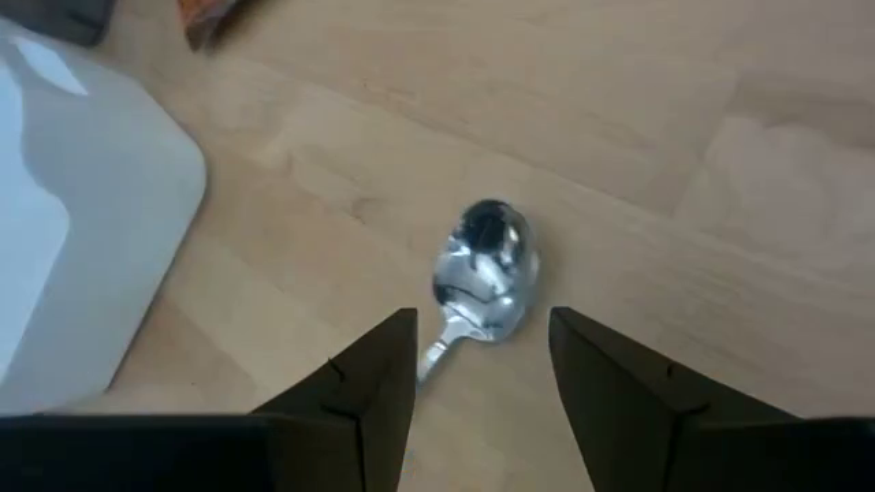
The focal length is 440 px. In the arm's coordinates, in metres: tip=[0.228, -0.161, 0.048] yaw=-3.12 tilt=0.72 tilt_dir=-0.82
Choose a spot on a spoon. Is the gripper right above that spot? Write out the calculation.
Spoon: at (477, 278)
Where the gripper would land: (531, 323)
Offset right in the picture ≈ -0.014 m
Offset up in the picture ≈ 0.014 m
Picture right, in the arm's axes = (cos(yaw), sin(yaw)) = (cos(-3.12), sin(-3.12)) = (-1.000, -0.022)
Picture up, in the arm's axes = (-sin(yaw), cos(yaw)) = (0.022, -1.000)
Move = offset right * picture right + offset up * picture up = -0.014 * (-1.000, -0.022) + 0.014 * (0.022, -1.000) = (0.014, -0.014) m
Goal = tip + move = (0.228, -0.161) + (0.014, -0.014) = (0.242, -0.175) m
Distance to move = sqrt(0.014^2 + (-0.014)^2) = 0.01980 m
Lined up (within 0.02 m)? 0.01980 < 0.02, so yes
